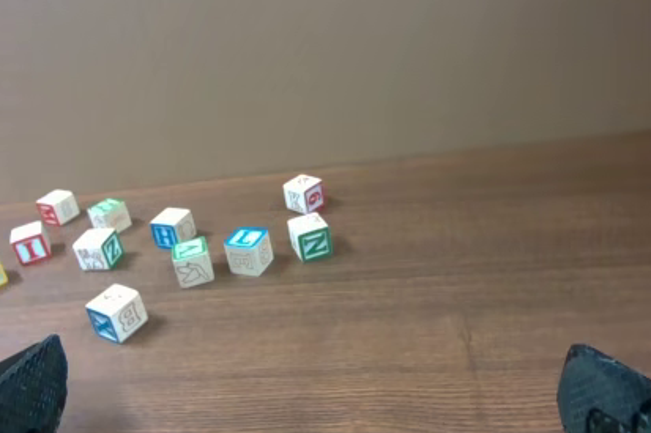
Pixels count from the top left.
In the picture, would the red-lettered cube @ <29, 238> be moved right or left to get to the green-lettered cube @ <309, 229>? right
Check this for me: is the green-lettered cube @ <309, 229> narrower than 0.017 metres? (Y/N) N
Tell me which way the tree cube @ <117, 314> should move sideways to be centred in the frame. right
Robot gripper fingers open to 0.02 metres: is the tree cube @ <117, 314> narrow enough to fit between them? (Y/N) N
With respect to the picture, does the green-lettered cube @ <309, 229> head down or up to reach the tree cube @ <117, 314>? down
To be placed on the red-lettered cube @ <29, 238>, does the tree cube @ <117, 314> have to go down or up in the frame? up
